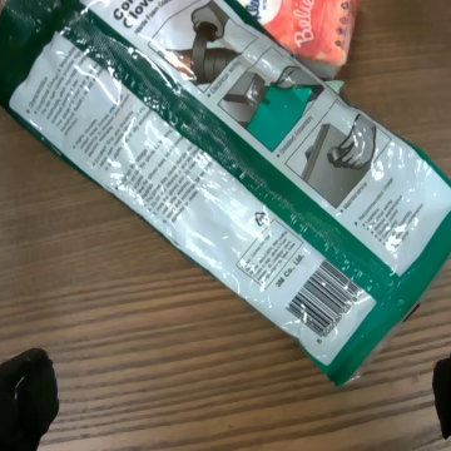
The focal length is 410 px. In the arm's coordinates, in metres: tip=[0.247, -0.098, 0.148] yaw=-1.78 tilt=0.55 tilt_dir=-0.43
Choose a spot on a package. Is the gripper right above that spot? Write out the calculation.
Package: pixel (313, 211)
Going straight down, the gripper lands at: (215, 299)
Error right in the image: about 0.051 m
Error up in the image: about 0.053 m
Image right, in the arm's axes = (cos(yaw), sin(yaw)) = (cos(-1.78), sin(-1.78)) = (-0.208, -0.978)
Image up, in the arm's axes = (-sin(yaw), cos(yaw)) = (0.978, -0.208)
Move = error right * image right + error up * image up = 0.051 * (-0.208, -0.978) + 0.053 * (0.978, -0.208) = (0.041, -0.061) m
Goal = tip + move = (0.247, -0.098) + (0.041, -0.061) = (0.288, -0.159) m
Distance to move = sqrt(0.041^2 + (-0.061)^2) = 0.073 m
Lined up (within 0.02 m)? 0.073 >= 0.02, so no
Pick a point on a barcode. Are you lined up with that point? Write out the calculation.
Barcode: pixel (323, 300)
Going straight down, the gripper lands at: (215, 299)
Error right in the image: about 0.060 m
Error up in the image: about 0.002 m
Image right, in the arm's axes = (cos(yaw), sin(yaw)) = (cos(-1.78), sin(-1.78)) = (-0.208, -0.978)
Image up, in the arm's axes = (-sin(yaw), cos(yaw)) = (0.978, -0.208)
Move = error right * image right + error up * image up = 0.060 * (-0.208, -0.978) + 0.002 * (0.978, -0.208) = (-0.011, -0.059) m
Goal = tip + move = (0.247, -0.098) + (-0.011, -0.059) = (0.236, -0.157) m
Distance to move = sqrt((-0.011)^2 + (-0.059)^2) = 0.060 m
Lined up (within 0.02 m)? 0.060 >= 0.02, so no
